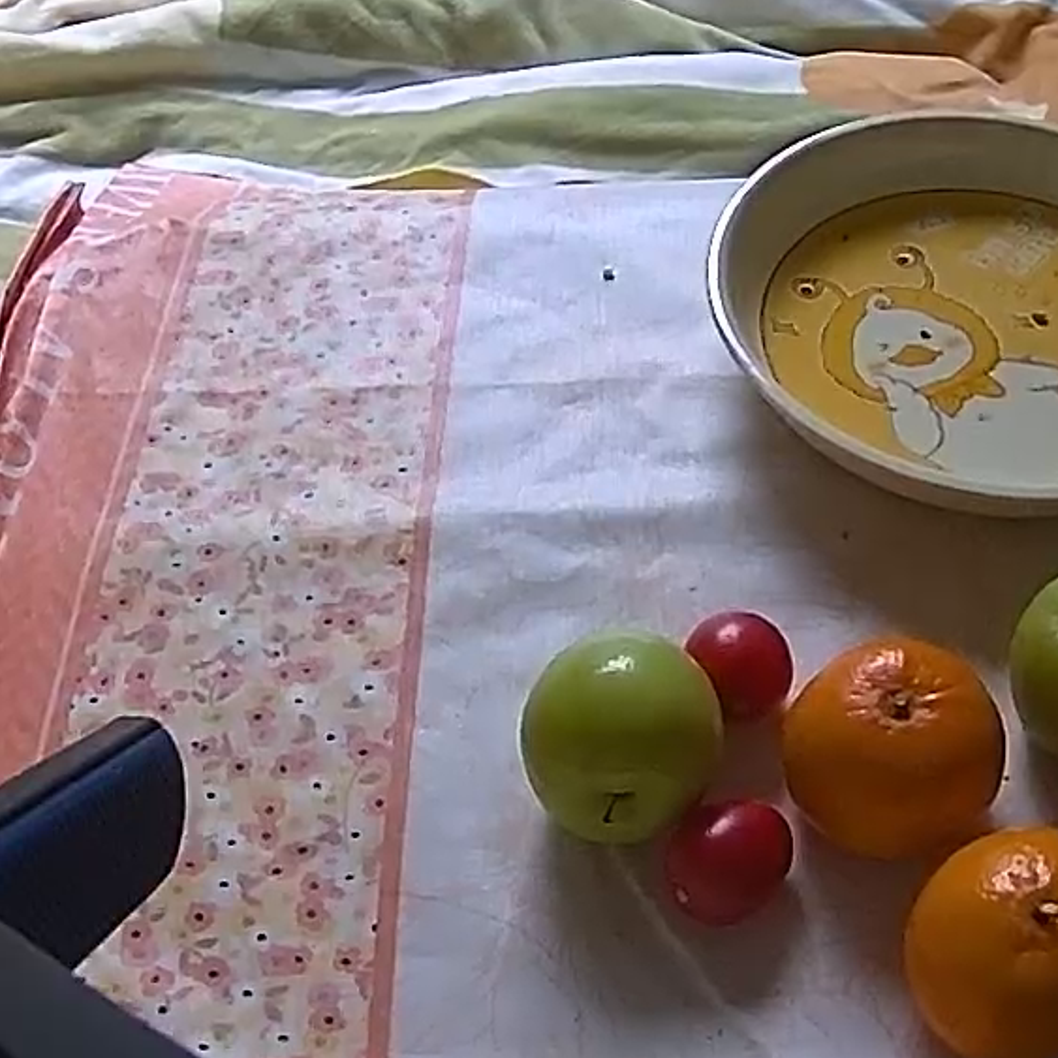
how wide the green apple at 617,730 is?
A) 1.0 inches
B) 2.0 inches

B

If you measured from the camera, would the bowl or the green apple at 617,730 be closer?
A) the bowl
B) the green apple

B

